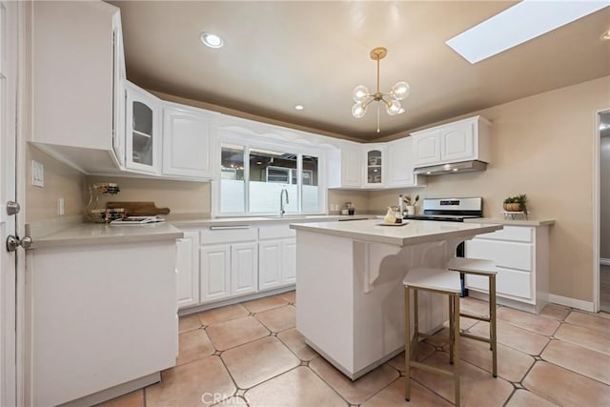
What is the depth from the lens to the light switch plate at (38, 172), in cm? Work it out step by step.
Opposite edges: (37, 161), (37, 186)
Physical span across the line of sight ≈ 13.2 cm
Apparent span = 186 − 161 = 25 px
Focal length ≈ 250 px
Depth = focal length × physical span / apparent span = 250 × 13.2 / 25 = 132.0 cm
